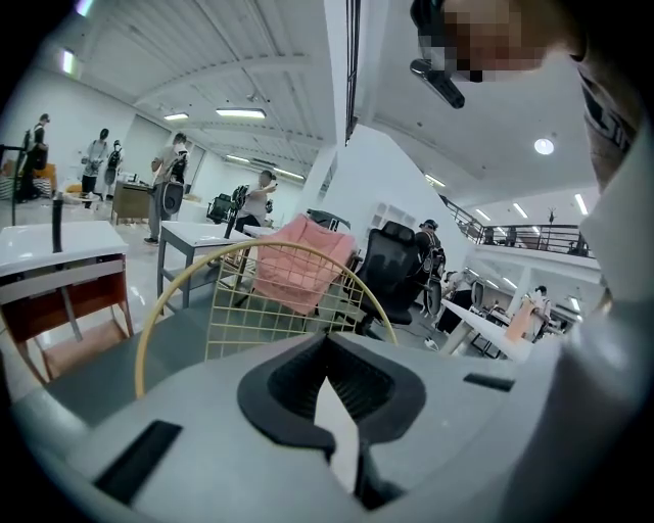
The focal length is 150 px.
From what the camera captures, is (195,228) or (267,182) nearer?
(195,228)

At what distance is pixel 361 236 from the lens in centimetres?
343.1

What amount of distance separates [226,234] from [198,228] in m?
0.236

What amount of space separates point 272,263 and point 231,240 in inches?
15.21

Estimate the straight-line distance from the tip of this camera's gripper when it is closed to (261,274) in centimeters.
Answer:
101.9

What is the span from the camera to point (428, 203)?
3.254 metres

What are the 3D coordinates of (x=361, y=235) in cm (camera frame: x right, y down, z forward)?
(81.7, -50.6, 343.1)

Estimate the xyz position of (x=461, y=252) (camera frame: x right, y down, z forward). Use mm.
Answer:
(3605, -124, 3292)

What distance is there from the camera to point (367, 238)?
3417mm

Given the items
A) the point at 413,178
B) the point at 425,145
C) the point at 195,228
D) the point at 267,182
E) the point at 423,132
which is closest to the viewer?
the point at 195,228

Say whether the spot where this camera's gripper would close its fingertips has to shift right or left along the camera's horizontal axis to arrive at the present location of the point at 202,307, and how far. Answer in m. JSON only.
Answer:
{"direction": "left", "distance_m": 0.908}

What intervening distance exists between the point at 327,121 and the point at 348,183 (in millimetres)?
1631

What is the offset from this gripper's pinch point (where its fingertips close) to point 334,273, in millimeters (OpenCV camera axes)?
(50, 46, 851)

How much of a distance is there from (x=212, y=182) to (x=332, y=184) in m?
4.651

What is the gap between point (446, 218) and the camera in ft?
10.660

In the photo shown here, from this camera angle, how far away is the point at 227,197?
392.0 cm

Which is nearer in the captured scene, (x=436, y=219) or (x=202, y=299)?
(x=202, y=299)

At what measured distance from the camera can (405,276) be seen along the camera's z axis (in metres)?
1.398

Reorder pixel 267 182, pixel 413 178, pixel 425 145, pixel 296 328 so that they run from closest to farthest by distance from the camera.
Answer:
pixel 296 328, pixel 267 182, pixel 413 178, pixel 425 145

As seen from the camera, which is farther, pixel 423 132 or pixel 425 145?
pixel 425 145

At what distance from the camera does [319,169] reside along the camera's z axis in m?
2.591

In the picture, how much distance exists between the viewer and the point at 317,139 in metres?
2.936

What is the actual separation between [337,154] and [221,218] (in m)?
3.520

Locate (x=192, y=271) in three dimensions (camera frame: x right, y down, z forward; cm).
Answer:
(-22.2, 2.3, 20.9)

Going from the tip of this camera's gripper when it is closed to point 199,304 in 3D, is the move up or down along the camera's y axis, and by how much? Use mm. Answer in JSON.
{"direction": "down", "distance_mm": 305}

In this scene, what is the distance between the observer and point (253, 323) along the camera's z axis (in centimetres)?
103.3

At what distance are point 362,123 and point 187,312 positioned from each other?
21.970 feet
